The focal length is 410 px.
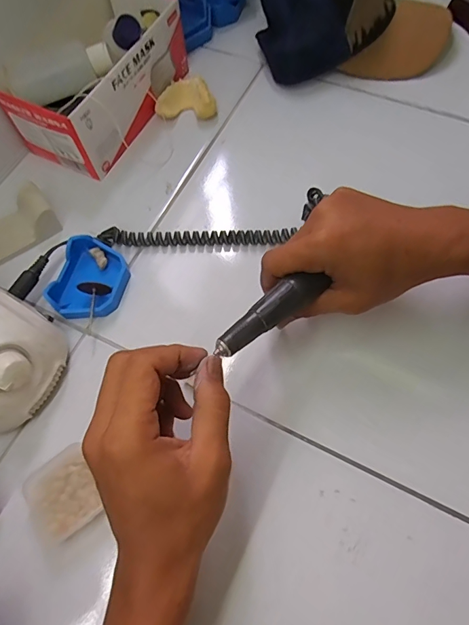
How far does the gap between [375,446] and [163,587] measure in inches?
7.56

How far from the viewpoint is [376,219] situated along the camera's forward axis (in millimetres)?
296

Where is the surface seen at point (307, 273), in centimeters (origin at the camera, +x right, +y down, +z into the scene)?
(5.5, -3.0, 30.7)

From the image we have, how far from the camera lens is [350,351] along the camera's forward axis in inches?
14.41

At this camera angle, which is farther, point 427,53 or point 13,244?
point 427,53

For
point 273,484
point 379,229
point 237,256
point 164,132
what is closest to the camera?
point 379,229

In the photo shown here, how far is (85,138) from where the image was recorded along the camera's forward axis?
405mm

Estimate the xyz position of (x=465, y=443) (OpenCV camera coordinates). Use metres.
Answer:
(0.188, 0.106, 0.336)

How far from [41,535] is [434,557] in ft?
0.959

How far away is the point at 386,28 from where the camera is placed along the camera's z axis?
0.489 m

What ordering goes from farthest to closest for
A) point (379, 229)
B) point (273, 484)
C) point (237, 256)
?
point (237, 256), point (273, 484), point (379, 229)

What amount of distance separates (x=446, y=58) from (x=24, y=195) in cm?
53.4

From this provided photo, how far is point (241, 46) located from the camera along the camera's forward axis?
1.748 feet

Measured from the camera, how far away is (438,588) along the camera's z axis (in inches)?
11.76

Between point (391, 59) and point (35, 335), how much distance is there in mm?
509

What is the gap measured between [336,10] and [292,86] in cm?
8.7

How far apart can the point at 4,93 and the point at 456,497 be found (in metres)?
0.536

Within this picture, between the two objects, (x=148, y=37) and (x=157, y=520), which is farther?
(x=148, y=37)

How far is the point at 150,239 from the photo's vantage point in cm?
40.9

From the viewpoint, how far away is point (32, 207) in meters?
0.419

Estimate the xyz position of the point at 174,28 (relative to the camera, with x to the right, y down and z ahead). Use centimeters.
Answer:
(-6.8, -32.1, 45.5)

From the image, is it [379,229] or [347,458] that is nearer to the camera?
[379,229]

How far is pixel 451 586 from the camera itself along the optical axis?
0.299 metres
